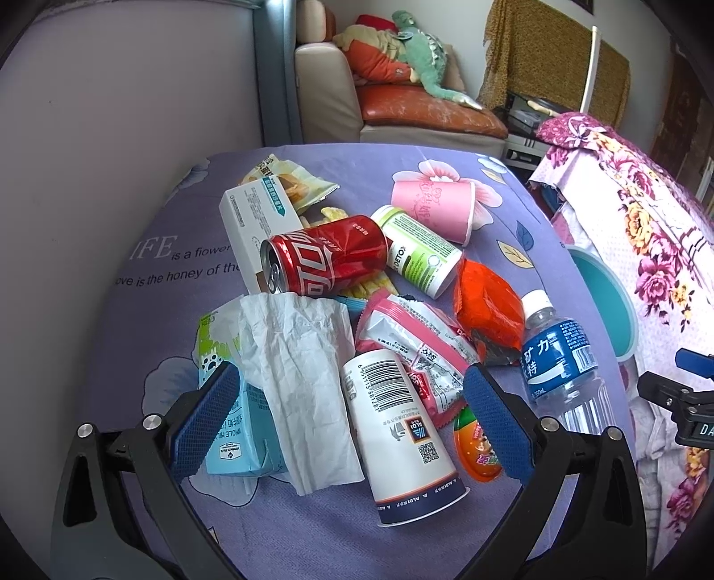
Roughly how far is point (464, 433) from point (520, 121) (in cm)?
181.4

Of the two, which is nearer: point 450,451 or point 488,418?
point 488,418

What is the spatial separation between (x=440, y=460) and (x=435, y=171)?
39.5 cm

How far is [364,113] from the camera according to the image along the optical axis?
2.874 ft

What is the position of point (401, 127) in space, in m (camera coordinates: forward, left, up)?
(0.898, -0.199, 0.619)

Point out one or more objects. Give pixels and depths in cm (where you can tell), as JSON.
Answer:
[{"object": "snack bag", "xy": [290, 183], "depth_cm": 30.6}, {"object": "green-labelled tub", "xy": [420, 252], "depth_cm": 22.3}, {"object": "white tissue", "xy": [304, 379], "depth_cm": 15.7}, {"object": "white paper cup", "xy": [402, 428], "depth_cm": 13.8}, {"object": "red cola can", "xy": [330, 259], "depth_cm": 19.4}, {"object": "clear water bottle", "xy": [558, 366]}]

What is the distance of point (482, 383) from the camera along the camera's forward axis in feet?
0.308

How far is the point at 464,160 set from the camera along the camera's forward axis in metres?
0.423

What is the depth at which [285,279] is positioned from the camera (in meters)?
0.182

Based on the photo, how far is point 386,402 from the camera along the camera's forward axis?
150 mm

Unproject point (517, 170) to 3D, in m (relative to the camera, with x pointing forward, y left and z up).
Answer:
(1.234, -0.952, 0.680)

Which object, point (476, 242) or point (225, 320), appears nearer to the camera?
point (225, 320)

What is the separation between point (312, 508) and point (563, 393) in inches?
7.66

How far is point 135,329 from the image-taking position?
0.726 feet

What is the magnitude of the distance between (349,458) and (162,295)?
25.1cm

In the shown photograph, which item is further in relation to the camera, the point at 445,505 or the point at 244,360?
the point at 244,360

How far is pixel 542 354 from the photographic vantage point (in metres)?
0.164

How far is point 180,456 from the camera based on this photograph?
57 mm
